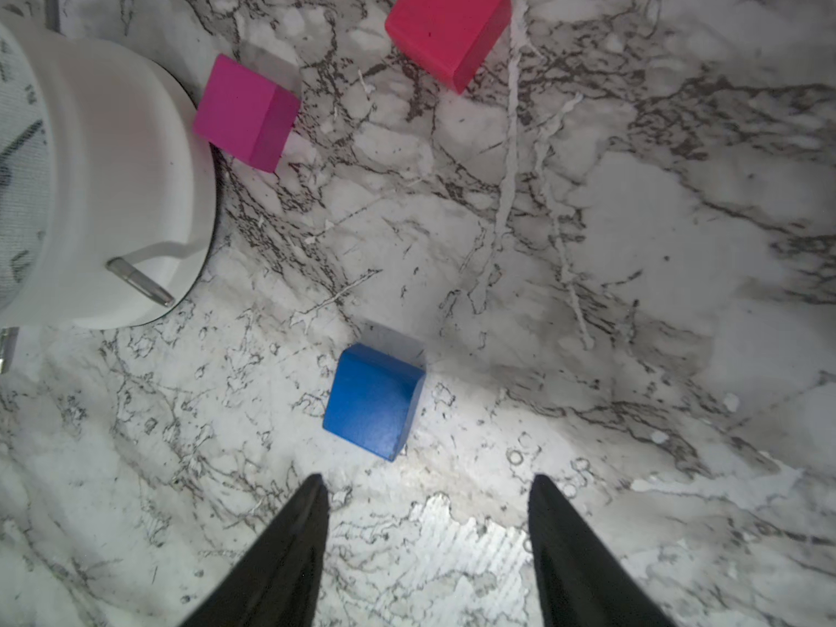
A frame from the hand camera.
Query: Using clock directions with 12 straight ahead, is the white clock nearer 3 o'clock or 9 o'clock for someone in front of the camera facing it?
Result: 3 o'clock
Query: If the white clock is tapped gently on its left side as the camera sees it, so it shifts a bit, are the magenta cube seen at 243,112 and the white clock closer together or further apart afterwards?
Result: closer together
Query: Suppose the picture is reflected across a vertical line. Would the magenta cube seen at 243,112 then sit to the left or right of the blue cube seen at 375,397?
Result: right
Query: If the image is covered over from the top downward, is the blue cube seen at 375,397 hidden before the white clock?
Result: no
